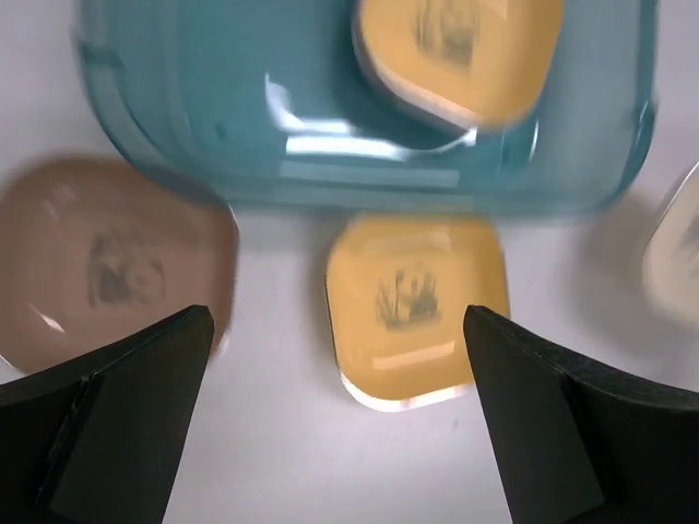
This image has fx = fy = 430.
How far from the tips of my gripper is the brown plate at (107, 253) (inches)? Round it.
9 inches

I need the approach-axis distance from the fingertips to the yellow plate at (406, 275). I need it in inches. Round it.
5 inches

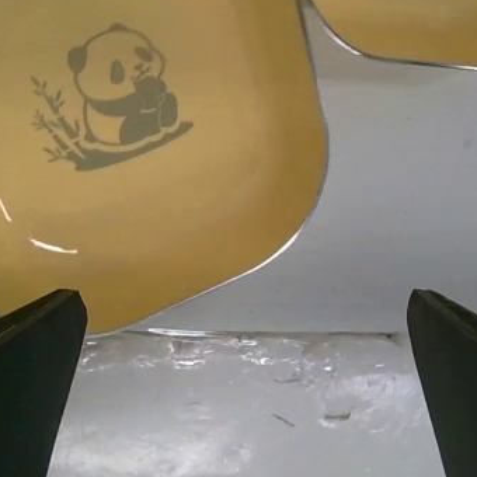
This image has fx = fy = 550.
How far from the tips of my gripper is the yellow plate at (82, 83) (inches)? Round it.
4 inches

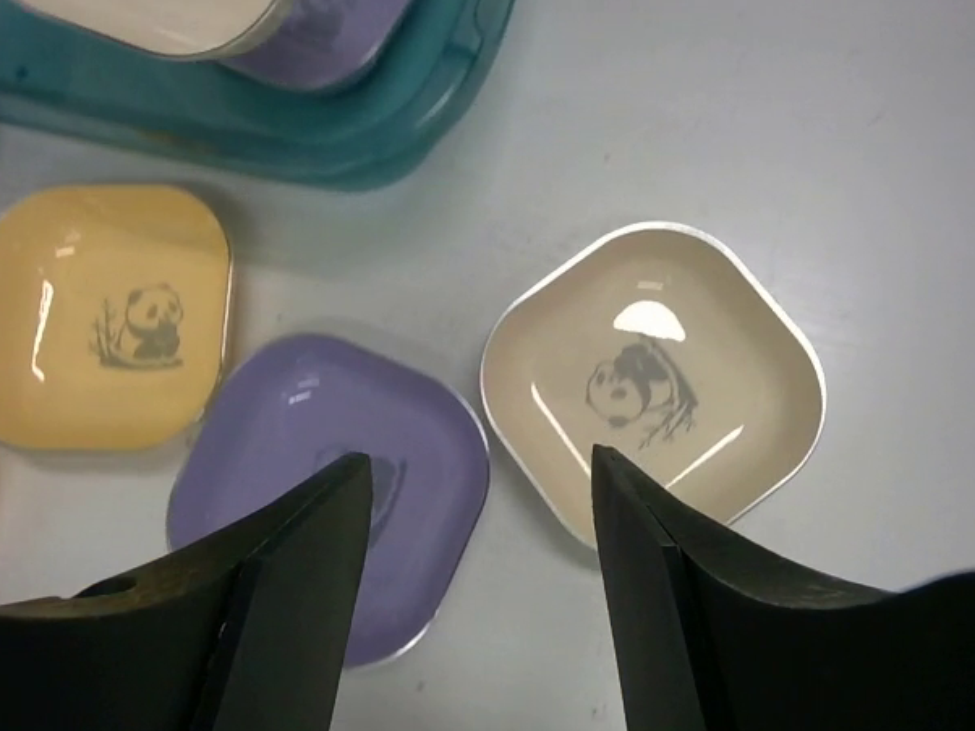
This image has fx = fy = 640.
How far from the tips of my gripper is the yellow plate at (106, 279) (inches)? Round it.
13 inches

